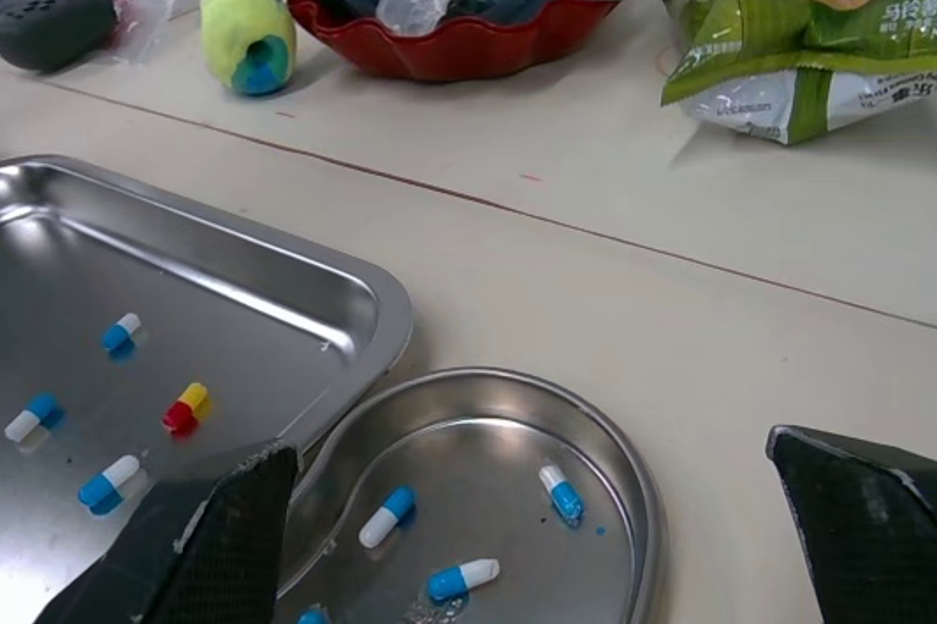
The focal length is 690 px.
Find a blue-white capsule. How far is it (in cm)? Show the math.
Location: (566, 501)
Edges: (543, 466), (579, 520)
Span in pixels = √((579 - 543)² + (520 - 466)²) = 65 px
Physical span ≈ 2.1 cm
Depth = focal length · physical span / span in pixels = 690 · 2.1 / 65 = 22.3 cm
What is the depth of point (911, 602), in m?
0.07
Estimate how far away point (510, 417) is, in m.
0.23
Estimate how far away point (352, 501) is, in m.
0.22
